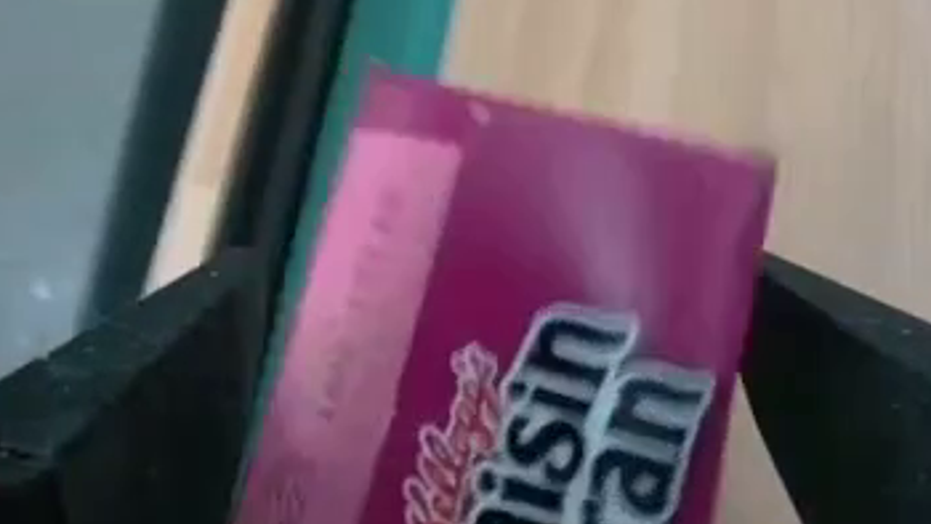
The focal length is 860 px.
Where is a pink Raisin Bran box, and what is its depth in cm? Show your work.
Pixel: (485, 472)
Endpoints: (292, 335), (722, 436)
Span in pixels = sqrt((722 - 292)^2 + (436 - 335)^2) = 442 px
Actual span ≈ 3.8 cm
Distance = focal length * actual span / span in pixels = 860 * 3.8 / 442 = 7.4 cm
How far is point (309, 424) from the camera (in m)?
0.074
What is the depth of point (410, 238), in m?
0.078
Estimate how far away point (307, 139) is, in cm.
25.0
